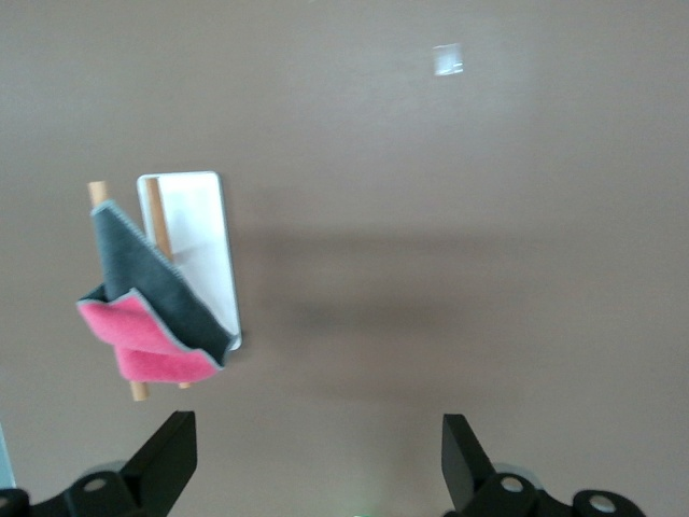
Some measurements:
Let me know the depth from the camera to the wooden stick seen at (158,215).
42.9 cm
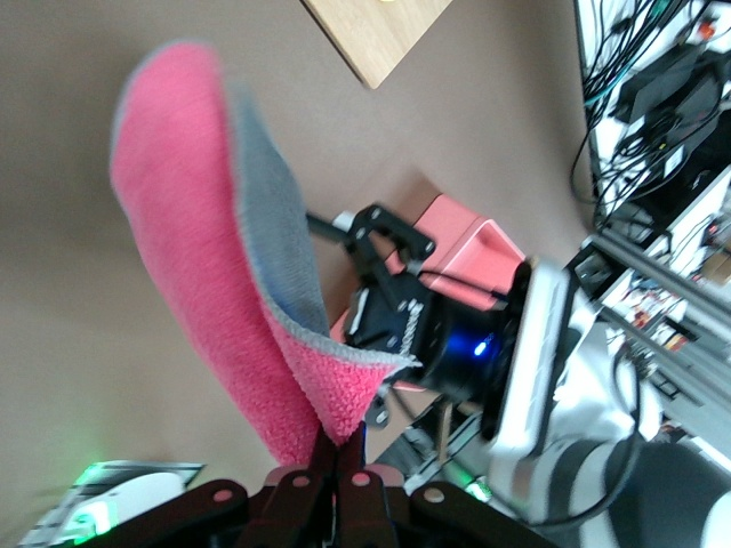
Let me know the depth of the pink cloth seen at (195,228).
17.4 cm
